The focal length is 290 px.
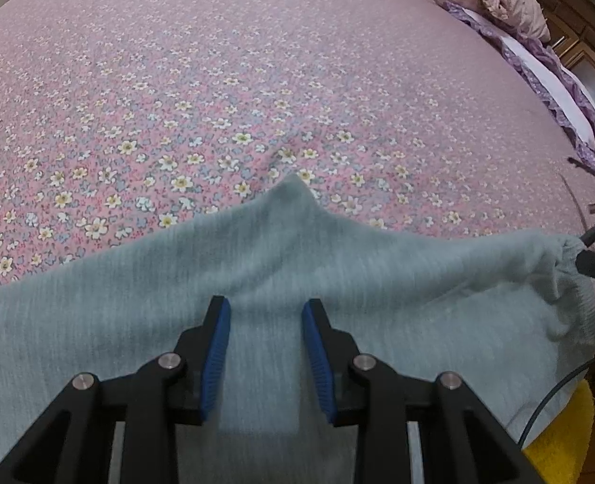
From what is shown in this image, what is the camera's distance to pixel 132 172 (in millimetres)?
141

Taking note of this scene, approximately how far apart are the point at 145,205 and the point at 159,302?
53mm

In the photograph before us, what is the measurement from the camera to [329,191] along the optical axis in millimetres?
165

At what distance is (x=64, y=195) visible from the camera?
0.405ft

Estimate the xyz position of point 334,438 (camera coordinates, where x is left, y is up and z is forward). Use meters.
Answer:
(-0.019, -0.088, 0.109)

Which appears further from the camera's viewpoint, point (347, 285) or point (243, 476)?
point (347, 285)

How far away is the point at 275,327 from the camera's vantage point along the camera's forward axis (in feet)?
0.406

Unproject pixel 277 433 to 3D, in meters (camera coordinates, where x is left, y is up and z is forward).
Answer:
(0.007, -0.082, 0.105)

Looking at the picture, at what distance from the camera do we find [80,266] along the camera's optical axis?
0.109 meters

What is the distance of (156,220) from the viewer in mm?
134

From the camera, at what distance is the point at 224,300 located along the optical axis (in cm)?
11.4

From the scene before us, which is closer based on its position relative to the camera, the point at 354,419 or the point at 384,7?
the point at 354,419

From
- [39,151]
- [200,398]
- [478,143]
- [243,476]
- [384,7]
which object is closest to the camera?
[200,398]

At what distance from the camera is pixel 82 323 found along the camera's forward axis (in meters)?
0.099

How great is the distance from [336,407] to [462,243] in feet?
0.467

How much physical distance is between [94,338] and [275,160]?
0.134 meters

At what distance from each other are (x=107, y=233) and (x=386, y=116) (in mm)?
214

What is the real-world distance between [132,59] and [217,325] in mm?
231

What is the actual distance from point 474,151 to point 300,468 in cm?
28.2

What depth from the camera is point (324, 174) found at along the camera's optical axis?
0.170 m

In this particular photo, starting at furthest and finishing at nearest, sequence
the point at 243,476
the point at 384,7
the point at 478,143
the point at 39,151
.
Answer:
1. the point at 384,7
2. the point at 478,143
3. the point at 39,151
4. the point at 243,476

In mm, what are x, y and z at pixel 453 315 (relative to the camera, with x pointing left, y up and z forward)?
(-93, -43, 151)

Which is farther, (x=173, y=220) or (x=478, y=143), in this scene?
(x=478, y=143)
